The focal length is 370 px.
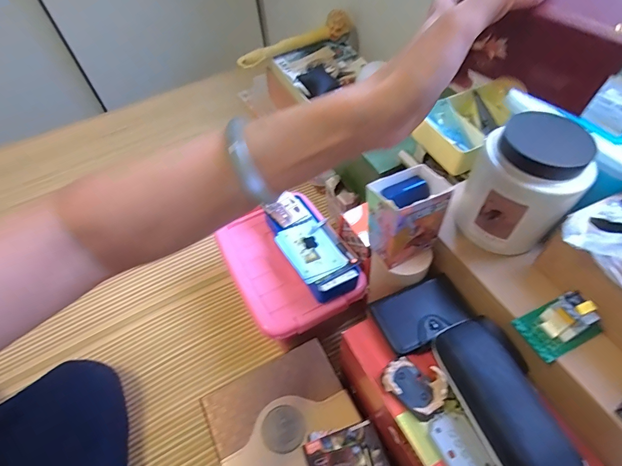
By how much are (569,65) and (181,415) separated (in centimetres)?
72.1

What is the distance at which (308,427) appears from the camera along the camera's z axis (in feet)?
1.681

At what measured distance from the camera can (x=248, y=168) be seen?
9.96 inches

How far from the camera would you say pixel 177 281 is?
0.793m

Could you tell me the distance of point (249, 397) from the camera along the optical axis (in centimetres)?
54.4

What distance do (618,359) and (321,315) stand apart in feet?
1.165

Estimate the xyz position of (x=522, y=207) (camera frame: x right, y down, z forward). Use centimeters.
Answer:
(21.4, -2.6, 37.5)

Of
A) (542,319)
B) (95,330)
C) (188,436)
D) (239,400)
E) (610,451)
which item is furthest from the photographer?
(95,330)

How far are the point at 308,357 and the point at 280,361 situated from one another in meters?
0.045

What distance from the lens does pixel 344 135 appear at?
239mm

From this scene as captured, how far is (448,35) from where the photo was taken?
0.208 m

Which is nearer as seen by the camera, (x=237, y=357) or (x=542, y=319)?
(x=542, y=319)

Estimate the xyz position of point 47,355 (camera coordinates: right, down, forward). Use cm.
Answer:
(-53.3, 24.7, 75.2)

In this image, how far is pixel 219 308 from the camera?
76.6cm

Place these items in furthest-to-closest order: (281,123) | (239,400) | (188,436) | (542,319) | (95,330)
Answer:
1. (95,330)
2. (188,436)
3. (239,400)
4. (542,319)
5. (281,123)

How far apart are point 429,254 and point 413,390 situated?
0.536 feet

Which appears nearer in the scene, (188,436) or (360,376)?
(360,376)

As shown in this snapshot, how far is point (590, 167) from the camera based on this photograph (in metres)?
0.358

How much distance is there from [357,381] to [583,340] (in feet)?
0.952

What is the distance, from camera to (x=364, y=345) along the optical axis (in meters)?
0.445

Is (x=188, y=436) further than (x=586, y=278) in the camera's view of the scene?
Yes

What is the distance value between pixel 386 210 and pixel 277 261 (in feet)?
0.927

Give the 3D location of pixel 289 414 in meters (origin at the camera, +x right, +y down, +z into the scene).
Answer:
(-0.030, 0.257, 0.526)
